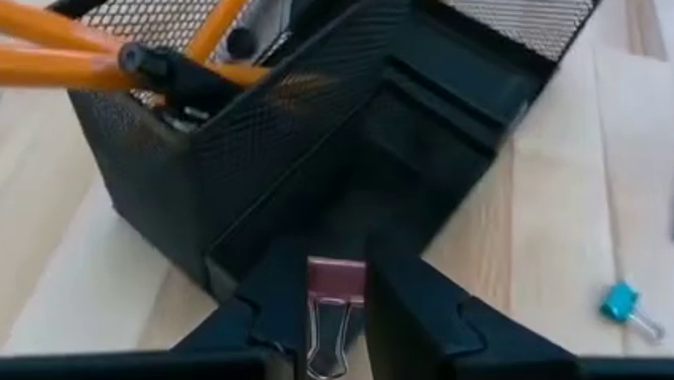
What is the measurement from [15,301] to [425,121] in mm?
179

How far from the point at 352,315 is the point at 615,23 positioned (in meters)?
0.249

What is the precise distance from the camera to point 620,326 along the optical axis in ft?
0.693

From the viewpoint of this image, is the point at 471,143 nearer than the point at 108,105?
No

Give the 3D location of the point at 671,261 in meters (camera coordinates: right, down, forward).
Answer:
(0.142, 0.030, 0.231)

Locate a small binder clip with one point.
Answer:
[333,306]

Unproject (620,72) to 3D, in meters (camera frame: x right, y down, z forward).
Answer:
(0.155, -0.065, 0.292)

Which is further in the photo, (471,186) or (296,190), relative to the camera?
(471,186)

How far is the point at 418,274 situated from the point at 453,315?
1.5cm

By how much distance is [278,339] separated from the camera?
0.062 meters

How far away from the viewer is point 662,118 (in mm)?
277

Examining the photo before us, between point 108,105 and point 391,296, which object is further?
point 108,105

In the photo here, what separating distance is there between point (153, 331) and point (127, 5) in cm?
11.1

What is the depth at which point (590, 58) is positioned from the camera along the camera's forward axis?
0.295 m

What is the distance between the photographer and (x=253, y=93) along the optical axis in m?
0.130

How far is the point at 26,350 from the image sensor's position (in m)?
0.170

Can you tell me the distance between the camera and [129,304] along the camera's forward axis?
0.604 feet

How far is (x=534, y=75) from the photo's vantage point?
0.901 feet
